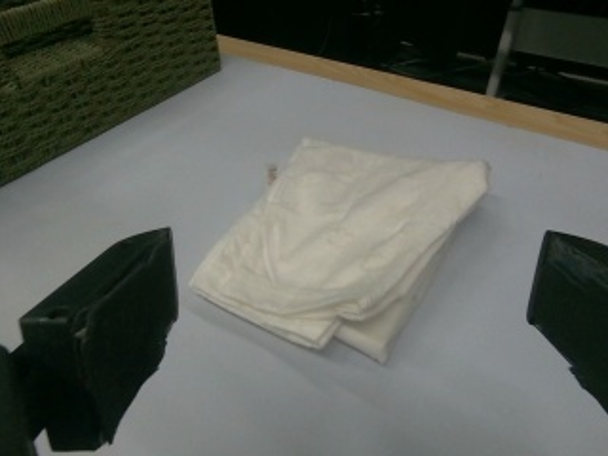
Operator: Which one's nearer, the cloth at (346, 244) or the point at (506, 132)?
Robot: The cloth at (346, 244).
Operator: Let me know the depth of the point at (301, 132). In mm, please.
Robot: 399mm.
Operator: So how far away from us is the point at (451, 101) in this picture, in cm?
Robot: 48cm.
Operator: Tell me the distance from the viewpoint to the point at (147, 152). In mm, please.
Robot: 381mm.
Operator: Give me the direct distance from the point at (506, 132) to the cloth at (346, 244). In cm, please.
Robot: 24cm.
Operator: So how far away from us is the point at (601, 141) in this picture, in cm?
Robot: 41cm.
